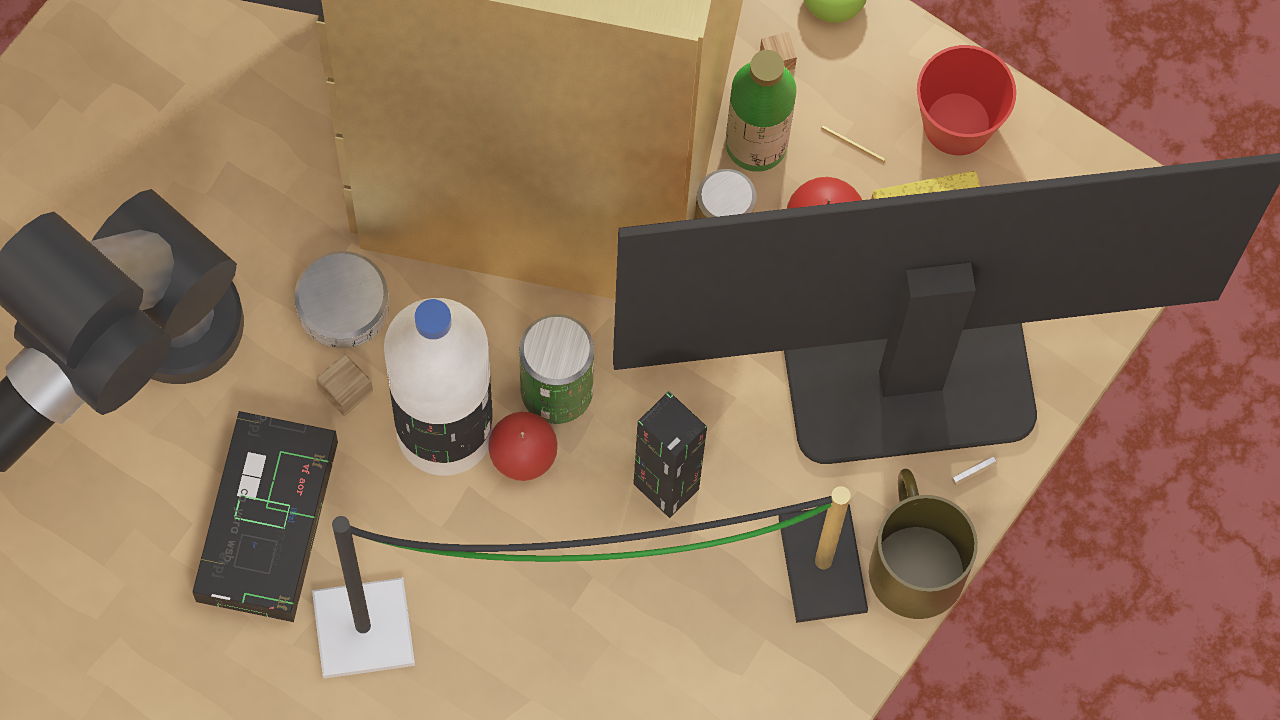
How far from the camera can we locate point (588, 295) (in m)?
3.234

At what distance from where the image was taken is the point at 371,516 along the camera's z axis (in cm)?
316.3

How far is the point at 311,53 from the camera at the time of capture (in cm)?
330.5

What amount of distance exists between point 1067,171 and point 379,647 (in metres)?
0.782

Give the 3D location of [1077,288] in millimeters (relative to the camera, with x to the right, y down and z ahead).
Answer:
(380, -62, 3059)

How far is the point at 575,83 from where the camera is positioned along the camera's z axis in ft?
9.101

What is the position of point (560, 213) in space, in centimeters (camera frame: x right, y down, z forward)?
(-6.9, -12.7, 305.3)

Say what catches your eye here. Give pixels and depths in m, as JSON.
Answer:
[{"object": "can", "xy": [556, 368], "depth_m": 3.083}]

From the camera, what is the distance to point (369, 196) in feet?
10.200

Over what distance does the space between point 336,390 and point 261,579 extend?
0.186 metres

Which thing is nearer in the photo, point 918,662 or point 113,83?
point 113,83

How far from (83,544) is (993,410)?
829mm

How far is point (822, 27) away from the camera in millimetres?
3325

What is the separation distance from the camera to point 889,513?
3073 mm

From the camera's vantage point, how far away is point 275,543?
311.6 cm

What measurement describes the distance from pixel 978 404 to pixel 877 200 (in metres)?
0.444

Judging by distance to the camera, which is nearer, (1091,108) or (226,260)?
(226,260)
